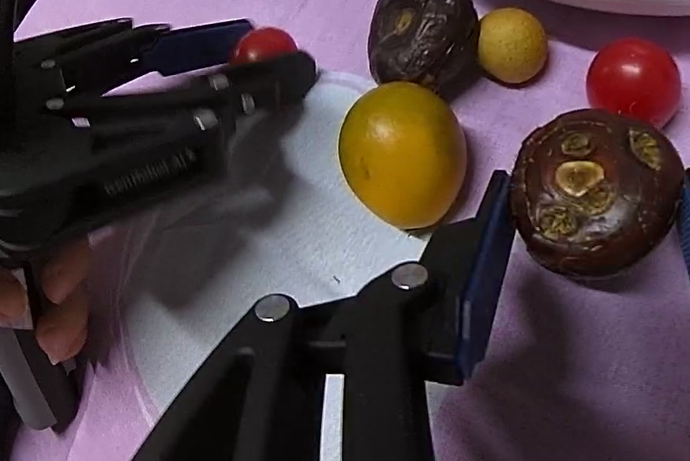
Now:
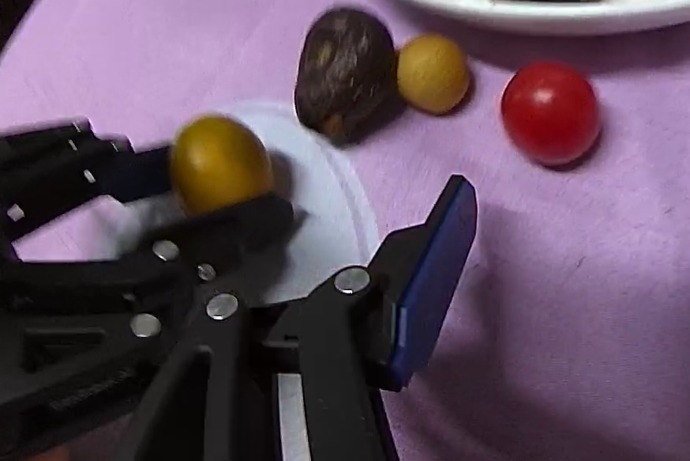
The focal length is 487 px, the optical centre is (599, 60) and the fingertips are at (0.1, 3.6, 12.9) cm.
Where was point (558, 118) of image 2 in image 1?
[645, 90]
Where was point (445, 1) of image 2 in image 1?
out of view
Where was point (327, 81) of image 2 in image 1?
[417, 42]
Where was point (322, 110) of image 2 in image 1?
[415, 70]
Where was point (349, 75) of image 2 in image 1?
[441, 34]
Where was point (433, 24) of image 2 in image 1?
out of view
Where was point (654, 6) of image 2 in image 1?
out of view
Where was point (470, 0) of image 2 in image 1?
out of view
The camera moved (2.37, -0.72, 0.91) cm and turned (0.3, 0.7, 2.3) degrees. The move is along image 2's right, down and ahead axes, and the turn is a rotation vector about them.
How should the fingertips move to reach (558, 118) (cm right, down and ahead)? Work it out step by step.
Same point in image 1: (645, 90)
Lens distortion: small
With the camera's turn undone = (645, 90) rotated by (-0.3, -0.7, -2.3) degrees = (640, 91)
Parallax in x = 640 - 558 = 82 px
Pixels from centre = 640 - 599 = 41 px
Depth = (focal length * move right - pixels from centre * move ahead) / parallax = (487 * 2.37 - 41 * 0.91) / 82 = (1154.19 - 37.31) / 82 = 1116.88 / 82 = 13.6 cm
Right of the camera = (x - centre x) * depth / focal length = (558 - 599) * 13.6 / 487 = -1.1 cm
Down from the camera = (y - centre y) * depth / focal length = (118 - 60) * 13.6 / 487 = 1.6 cm
Offset = (right, down, depth) - fingertips = (-1.1, 1.6, 13.6) - (0.1, 3.6, 12.9) = (-1.2, -2.0, 0.7) cm
Is that point where the fingertips would close? no
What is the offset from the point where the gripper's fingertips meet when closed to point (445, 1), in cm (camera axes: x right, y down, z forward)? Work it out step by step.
Same point in image 1: out of view, so can't triangulate
Depth by eye ≈ 14.4 cm
Right of the camera ≈ -4.8 cm
Down from the camera ≈ -1.8 cm
Offset = (right, down, depth) - fingertips = (-4.8, -1.8, 14.4) - (0.1, 3.6, 12.9) = (-4.9, -5.4, 1.5) cm
Is that point where the fingertips would close? no
